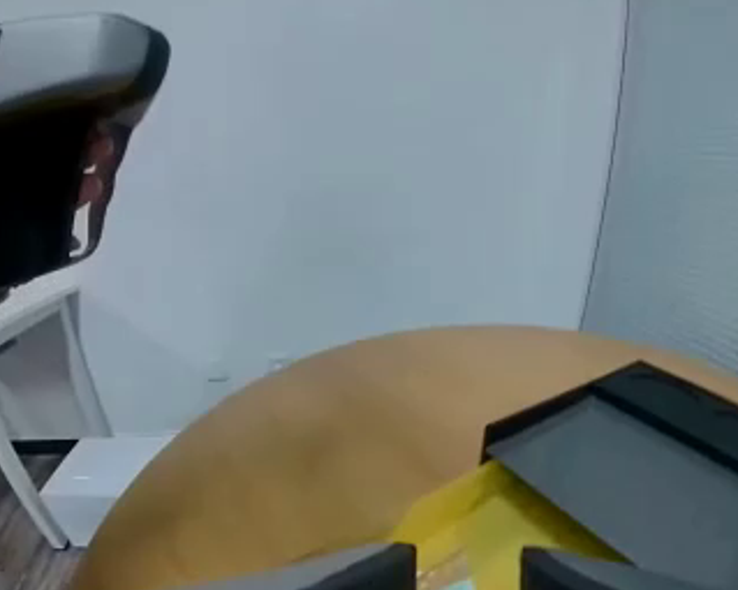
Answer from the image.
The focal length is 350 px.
Estimate the distance from the camera to pixel (292,269).
1.282 m
I want to know how far pixel (387,452) is from the camera.
0.314 m
please estimate depth for pixel (658,93)
0.767 m
is pixel (588,528) further away than 0.07 m from cam
yep
